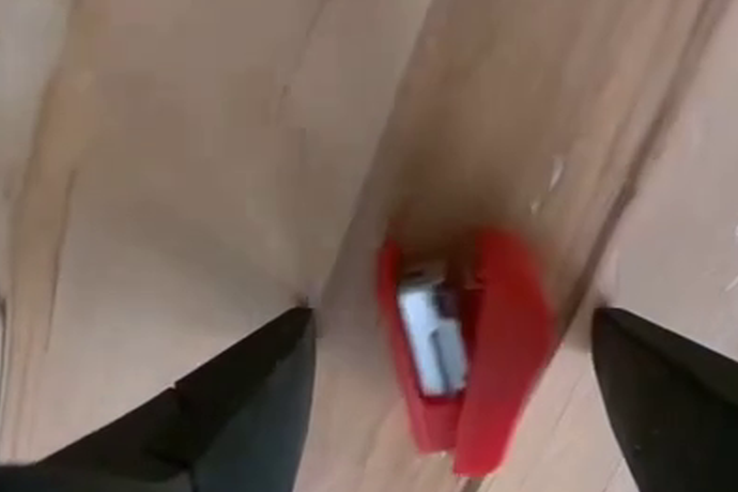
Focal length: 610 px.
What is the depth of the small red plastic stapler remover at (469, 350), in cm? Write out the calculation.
Real span: about 2.7 cm
Endpoints: (397, 368), (554, 329)
Apparent span = sqrt((554 - 397)^2 + (368 - 329)^2) = 162 px
Depth = focal length * real span / apparent span = 610 * 2.7 / 162 = 10.2 cm
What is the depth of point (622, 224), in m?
0.105
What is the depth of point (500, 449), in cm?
10.4
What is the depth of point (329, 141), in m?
0.097
